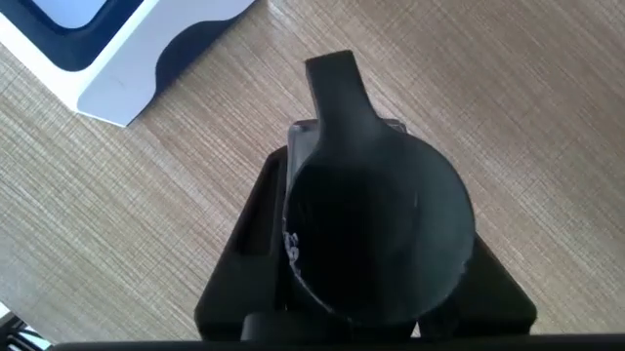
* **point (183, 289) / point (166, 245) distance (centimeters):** 3
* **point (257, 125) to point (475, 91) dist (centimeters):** 12
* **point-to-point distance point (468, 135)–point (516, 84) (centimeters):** 4
